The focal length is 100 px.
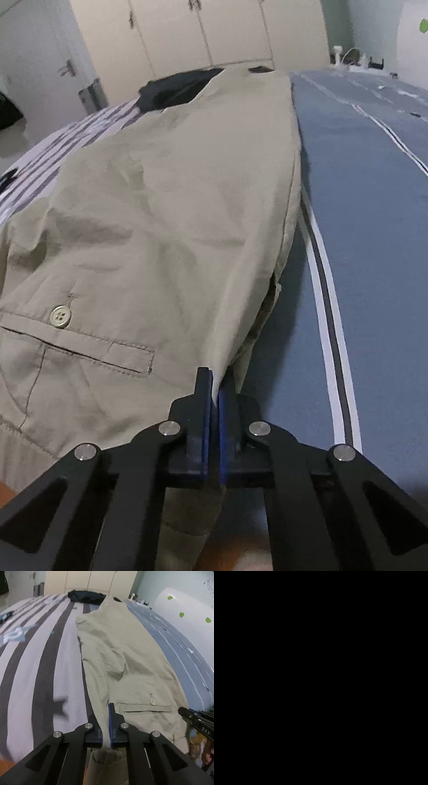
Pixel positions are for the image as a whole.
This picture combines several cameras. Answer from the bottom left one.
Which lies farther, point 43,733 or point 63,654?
point 63,654

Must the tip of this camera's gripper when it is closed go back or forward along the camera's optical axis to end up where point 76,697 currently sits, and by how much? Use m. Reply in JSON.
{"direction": "forward", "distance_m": 0.039}

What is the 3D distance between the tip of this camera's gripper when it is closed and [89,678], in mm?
43

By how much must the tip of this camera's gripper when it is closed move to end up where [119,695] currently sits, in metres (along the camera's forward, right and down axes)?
(0.014, 0.019, -0.011)

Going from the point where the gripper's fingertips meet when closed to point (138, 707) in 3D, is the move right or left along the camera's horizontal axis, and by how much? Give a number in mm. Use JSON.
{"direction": "right", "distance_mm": 47}

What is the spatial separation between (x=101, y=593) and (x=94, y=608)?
40.7cm

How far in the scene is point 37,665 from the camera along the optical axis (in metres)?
0.187

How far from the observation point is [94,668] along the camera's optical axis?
0.505ft

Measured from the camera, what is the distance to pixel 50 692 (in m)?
0.161

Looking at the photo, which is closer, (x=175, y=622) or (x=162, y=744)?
(x=162, y=744)

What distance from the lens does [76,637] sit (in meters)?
0.279

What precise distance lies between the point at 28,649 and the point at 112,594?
1878 millimetres

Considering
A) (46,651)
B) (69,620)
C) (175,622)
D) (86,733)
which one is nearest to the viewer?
(86,733)

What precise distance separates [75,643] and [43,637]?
0.372 feet

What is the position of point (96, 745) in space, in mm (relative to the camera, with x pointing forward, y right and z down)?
(60, -8, 48)

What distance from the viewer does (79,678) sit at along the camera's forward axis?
19.5 cm

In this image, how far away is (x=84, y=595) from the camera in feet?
1.782

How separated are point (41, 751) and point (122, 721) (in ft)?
0.229

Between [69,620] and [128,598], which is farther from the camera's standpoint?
[128,598]

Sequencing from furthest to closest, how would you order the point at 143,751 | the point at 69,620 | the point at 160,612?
the point at 160,612, the point at 69,620, the point at 143,751

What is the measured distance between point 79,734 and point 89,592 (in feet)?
3.072

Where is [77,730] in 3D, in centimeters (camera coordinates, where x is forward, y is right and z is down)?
(6.9, -2.3, 4.1)

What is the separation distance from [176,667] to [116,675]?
28.7 centimetres

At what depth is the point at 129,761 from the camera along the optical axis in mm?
43

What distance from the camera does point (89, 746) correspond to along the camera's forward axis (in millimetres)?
60

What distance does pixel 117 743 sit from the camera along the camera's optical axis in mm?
60

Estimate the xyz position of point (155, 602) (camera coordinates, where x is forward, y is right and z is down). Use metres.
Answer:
(1.165, 0.786, -1.225)
